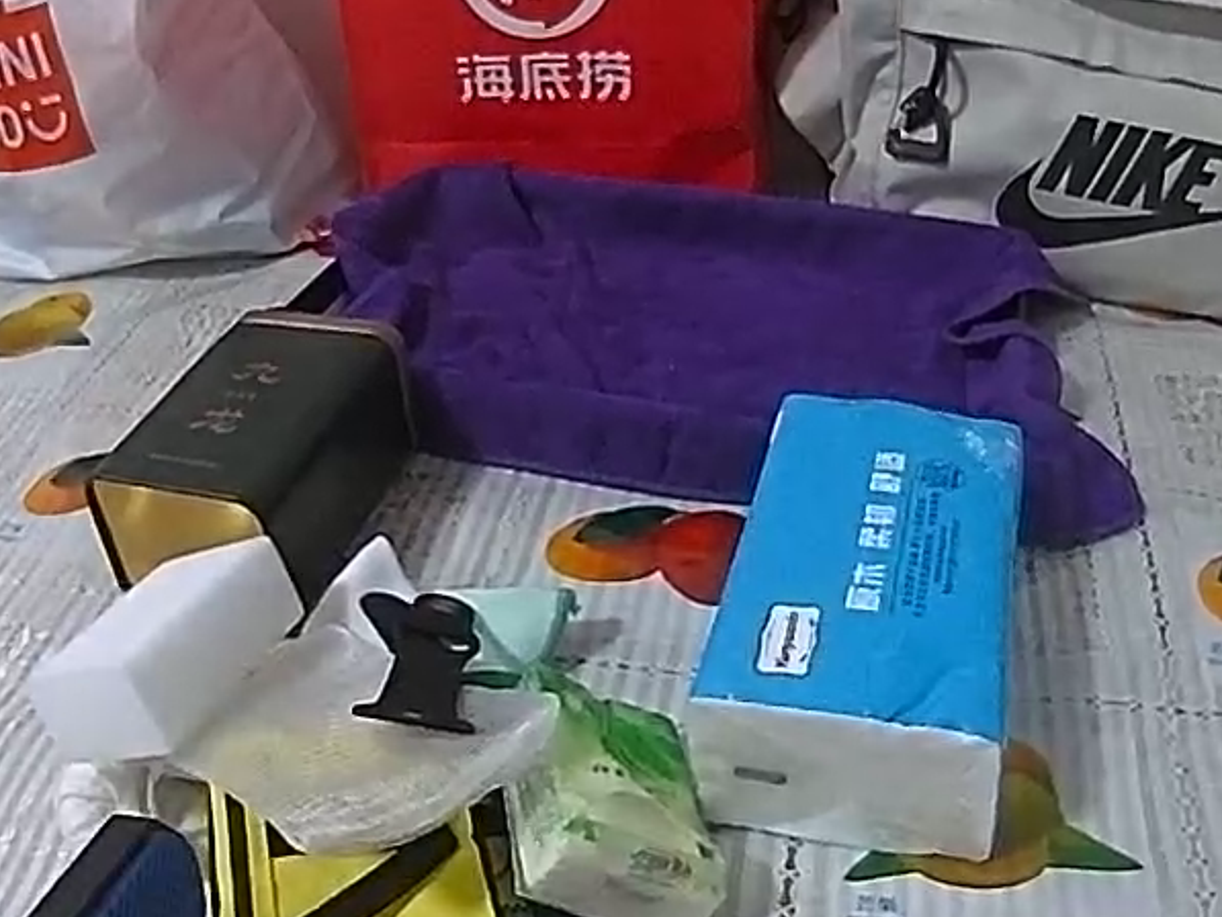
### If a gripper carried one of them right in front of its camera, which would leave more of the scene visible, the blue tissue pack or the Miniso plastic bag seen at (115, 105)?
the blue tissue pack

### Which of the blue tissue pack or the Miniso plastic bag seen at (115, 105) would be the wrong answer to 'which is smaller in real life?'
the Miniso plastic bag

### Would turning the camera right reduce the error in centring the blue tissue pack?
yes

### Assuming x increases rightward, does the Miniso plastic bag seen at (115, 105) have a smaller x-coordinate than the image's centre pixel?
yes

